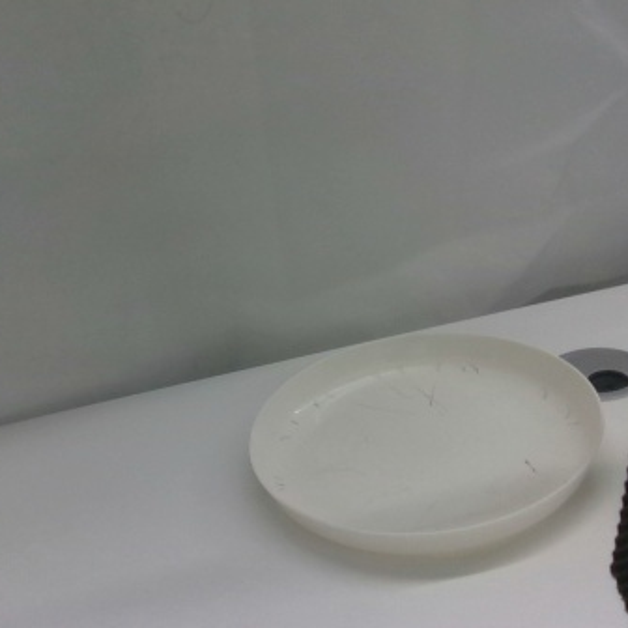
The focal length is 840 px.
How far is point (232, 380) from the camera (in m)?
0.579
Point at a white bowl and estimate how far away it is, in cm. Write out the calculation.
Location: (428, 436)
Edge pixels: (249, 445), (600, 445)
Span in pixels = 600 - 249 = 351 px
Actual span ≈ 17.6 cm
Distance = focal length × actual span / span in pixels = 840 × 17.6 / 351 = 42.1 cm
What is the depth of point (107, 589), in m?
0.411
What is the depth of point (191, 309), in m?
0.589
